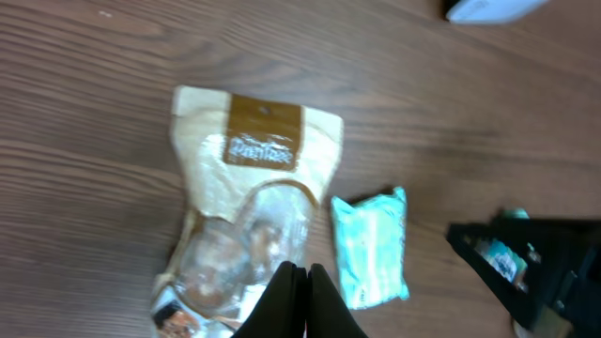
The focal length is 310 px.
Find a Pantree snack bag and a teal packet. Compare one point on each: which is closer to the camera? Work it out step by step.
Pantree snack bag: pixel (259, 146), depth ~ 26.3 cm
Teal packet: pixel (368, 221), depth ~ 29.0 cm
Depths: 26.3 < 29.0
Closer to the camera: Pantree snack bag
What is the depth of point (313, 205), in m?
0.285
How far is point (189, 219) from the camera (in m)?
0.258
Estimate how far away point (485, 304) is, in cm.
37.4
